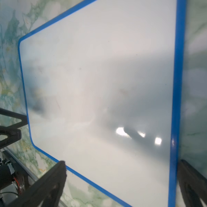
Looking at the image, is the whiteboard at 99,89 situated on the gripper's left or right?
Going by the photo, left.

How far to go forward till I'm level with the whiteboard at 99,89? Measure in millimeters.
58 mm from the fingertips.

